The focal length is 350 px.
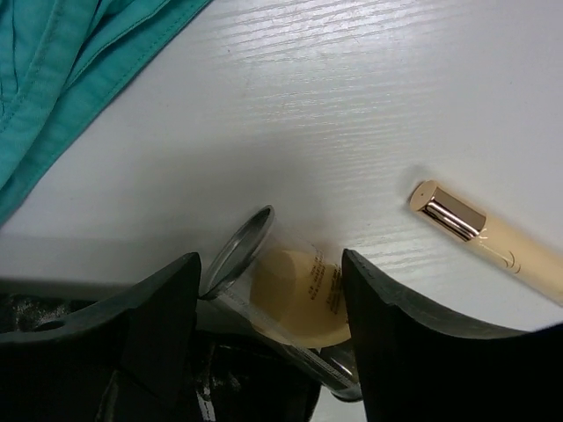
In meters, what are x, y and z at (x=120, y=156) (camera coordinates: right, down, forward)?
(-0.073, -0.026, 0.155)

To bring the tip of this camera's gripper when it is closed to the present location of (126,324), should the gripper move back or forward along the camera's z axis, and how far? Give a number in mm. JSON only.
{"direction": "back", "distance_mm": 70}

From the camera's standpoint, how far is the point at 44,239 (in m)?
0.17

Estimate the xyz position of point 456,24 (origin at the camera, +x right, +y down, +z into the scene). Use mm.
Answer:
(73, -80, 145)

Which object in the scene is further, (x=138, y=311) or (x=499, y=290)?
(x=499, y=290)

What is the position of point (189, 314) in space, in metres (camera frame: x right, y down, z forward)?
(-0.035, 0.038, 0.130)

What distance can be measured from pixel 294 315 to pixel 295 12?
0.12 m

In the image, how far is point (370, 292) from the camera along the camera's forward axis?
0.333ft

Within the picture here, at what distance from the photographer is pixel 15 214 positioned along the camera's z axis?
161mm

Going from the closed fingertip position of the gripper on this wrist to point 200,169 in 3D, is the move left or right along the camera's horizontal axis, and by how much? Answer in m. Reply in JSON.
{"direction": "left", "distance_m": 0.033}

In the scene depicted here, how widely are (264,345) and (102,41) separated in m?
0.15

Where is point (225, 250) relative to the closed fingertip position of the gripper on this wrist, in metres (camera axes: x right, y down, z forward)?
(-0.021, -0.002, 0.012)

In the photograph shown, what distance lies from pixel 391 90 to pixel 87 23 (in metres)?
0.12

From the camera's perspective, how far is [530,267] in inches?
6.43

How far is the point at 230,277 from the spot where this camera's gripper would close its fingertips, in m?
0.02

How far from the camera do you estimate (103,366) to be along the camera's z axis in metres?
0.07

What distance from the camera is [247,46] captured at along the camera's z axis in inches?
5.68

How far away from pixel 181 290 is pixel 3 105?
0.09 metres

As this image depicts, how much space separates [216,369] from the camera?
0.14 meters

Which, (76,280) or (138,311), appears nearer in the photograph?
(138,311)

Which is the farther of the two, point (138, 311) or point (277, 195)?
point (277, 195)

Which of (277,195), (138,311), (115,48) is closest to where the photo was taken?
(138,311)

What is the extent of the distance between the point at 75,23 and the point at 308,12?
87 mm

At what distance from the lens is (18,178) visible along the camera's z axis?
0.15 m

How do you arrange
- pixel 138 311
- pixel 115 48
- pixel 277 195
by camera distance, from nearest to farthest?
pixel 138 311
pixel 115 48
pixel 277 195

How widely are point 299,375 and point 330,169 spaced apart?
0.10 meters

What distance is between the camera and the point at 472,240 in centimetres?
15.7
